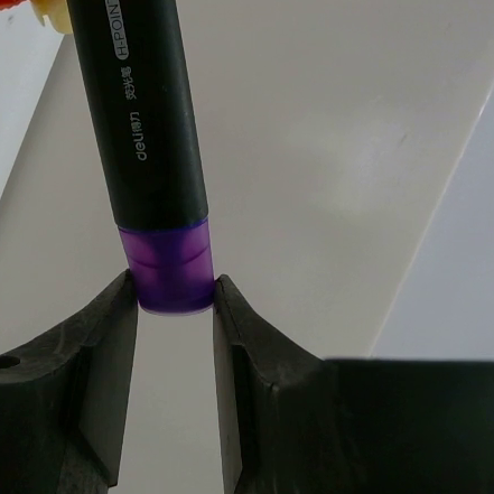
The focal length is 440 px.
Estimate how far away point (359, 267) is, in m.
0.564
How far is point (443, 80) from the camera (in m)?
0.523
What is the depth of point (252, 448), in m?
0.058
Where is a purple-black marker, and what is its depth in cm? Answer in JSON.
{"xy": [120, 1], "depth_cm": 9.9}
